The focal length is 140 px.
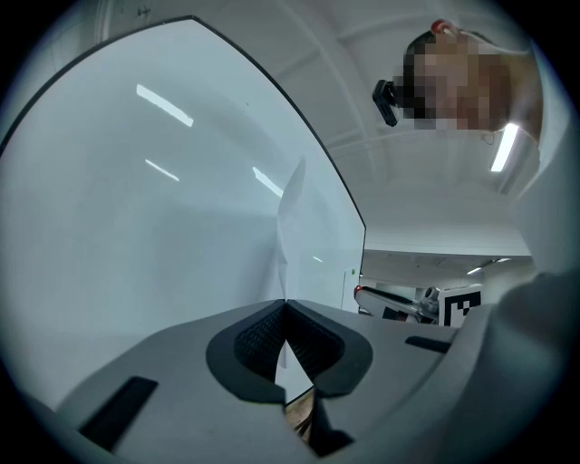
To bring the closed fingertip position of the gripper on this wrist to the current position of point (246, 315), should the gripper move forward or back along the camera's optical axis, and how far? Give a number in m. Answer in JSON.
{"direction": "back", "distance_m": 0.034}

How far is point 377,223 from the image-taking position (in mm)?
2732

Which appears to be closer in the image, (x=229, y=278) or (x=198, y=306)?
(x=198, y=306)

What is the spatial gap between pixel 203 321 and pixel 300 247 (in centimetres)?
24.9

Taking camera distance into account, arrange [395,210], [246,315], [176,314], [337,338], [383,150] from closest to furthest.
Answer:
1. [337,338]
2. [246,315]
3. [176,314]
4. [383,150]
5. [395,210]

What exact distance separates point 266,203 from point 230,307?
7.05 inches

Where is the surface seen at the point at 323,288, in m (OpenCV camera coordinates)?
(0.102, 0.170, 0.388)

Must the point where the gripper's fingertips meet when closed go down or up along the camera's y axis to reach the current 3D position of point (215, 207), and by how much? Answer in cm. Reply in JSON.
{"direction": "up", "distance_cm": 8.6}

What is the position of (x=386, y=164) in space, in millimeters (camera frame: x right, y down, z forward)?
(1933, -1347, 2214)

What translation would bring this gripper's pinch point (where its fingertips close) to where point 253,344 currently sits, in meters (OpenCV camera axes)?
(-0.029, 0.012, -0.045)

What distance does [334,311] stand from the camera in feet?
0.271

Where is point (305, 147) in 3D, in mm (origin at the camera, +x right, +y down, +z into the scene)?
(45, -229, 332)

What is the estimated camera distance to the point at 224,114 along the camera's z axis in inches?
6.55

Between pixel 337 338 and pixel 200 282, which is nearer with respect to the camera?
pixel 337 338

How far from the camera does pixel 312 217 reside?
343 millimetres

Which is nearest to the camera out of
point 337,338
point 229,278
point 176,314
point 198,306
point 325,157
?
point 337,338

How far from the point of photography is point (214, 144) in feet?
0.531

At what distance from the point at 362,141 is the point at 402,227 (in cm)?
189.2

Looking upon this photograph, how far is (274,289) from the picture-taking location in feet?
0.796

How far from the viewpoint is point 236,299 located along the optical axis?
18.7 cm

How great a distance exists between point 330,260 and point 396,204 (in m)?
3.068

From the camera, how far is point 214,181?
0.166 m

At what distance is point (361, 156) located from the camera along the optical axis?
226.9 centimetres

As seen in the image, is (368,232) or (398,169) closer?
(398,169)

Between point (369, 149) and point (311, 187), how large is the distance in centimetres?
264.4

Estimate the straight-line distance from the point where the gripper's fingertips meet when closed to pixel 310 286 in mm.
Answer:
245

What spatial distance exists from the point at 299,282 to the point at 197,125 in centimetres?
34.1
